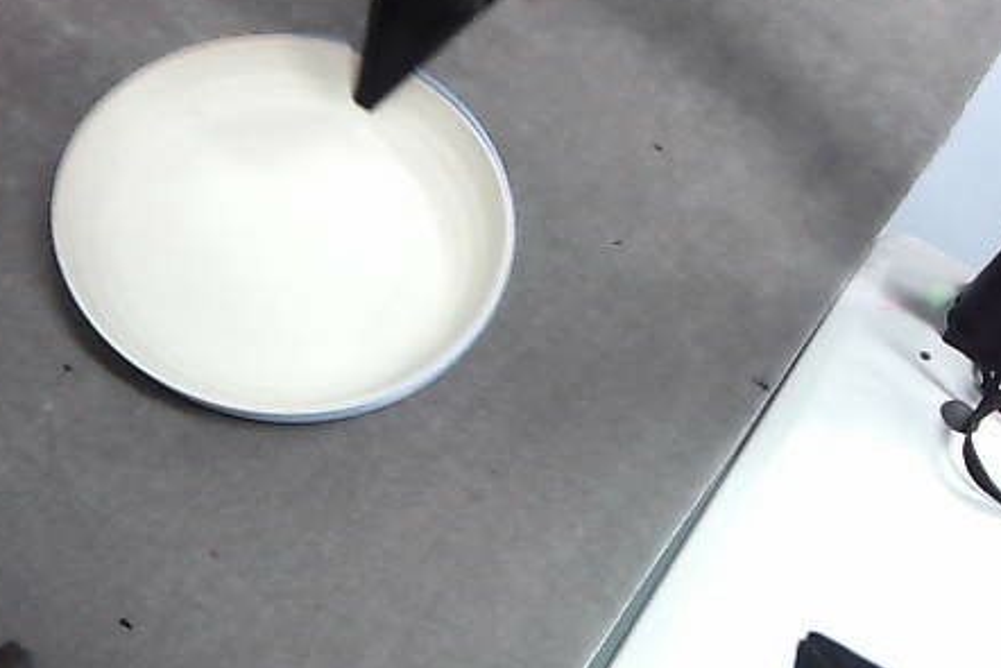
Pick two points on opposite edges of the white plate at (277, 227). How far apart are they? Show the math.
Actual size ≈ 21.7 cm
Edge pixels: (70, 136), (489, 318)
Size in pixels = √((489 − 70)² + (318 − 136)²) = 457 px
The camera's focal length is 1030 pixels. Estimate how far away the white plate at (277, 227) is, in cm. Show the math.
Distance from the camera = focal length × actual size / size in pixels = 1030 × 21.7 / 457 = 48.9 cm
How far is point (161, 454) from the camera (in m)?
0.438
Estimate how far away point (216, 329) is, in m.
0.468
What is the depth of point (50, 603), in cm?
39.8
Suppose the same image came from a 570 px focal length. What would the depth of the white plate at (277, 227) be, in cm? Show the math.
Distance from the camera = focal length × actual size / size in pixels = 570 × 21.7 / 457 = 27.1 cm
